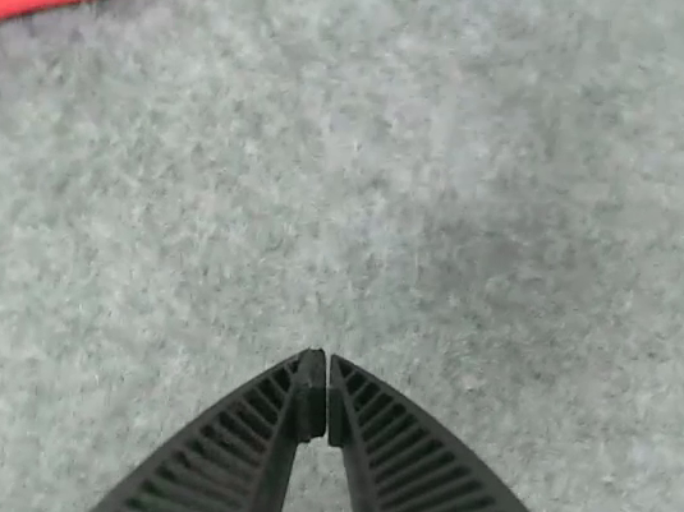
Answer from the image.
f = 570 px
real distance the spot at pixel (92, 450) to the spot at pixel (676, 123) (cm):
27.9
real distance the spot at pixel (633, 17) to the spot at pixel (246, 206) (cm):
18.8
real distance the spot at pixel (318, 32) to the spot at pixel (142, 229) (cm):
10.4
